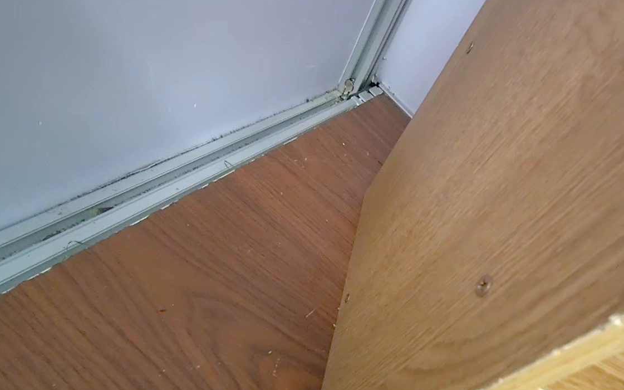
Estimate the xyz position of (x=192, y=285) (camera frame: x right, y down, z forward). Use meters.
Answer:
(-0.079, 0.061, 0.273)

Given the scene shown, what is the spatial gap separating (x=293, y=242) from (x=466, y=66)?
184mm

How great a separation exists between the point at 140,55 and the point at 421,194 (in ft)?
0.69

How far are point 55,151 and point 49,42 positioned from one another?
0.07 m

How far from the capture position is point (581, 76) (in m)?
0.12

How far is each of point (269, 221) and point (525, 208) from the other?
24.1 centimetres

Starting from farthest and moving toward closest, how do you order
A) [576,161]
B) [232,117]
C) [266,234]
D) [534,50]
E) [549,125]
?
[232,117] → [266,234] → [534,50] → [549,125] → [576,161]

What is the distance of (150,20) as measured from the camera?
0.29 meters

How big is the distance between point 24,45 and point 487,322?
0.26 metres

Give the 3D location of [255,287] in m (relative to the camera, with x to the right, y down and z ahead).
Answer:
(-0.040, 0.067, 0.287)

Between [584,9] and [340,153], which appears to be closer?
[584,9]

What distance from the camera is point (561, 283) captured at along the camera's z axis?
3.40 inches

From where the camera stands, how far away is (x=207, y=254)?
292mm

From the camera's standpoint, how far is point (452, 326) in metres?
0.13

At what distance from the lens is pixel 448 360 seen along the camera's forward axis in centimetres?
11.8

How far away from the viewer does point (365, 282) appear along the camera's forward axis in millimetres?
261

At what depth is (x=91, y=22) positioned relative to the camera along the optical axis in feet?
0.87

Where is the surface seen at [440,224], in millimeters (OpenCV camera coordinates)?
(65, 14, 180)

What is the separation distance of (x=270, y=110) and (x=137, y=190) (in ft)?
0.56

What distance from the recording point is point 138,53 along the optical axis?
0.30 m

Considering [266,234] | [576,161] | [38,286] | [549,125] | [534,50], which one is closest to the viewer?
[576,161]

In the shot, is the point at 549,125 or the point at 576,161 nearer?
the point at 576,161

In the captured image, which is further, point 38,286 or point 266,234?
point 266,234
